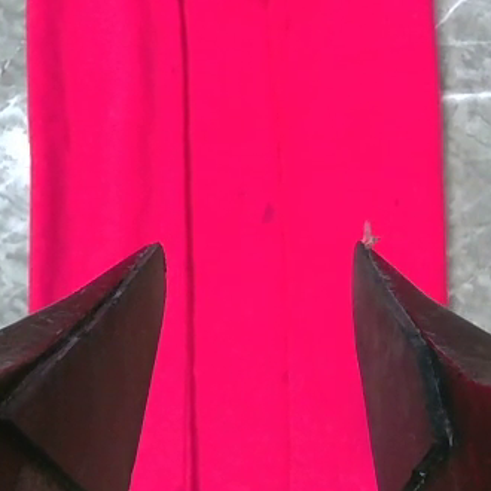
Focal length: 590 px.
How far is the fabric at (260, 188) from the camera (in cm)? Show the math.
Real size ≈ 24.1 cm
Endpoints: (33, 193), (440, 185)
Apparent size = sqrt((440 - 33)^2 + (193 - 185)^2) = 407 px
Depth = focal length * real size / apparent size = 590 * 24.1 / 407 = 34.9 cm
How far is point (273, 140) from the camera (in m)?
0.330
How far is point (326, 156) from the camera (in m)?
0.332
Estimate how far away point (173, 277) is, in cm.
33.7
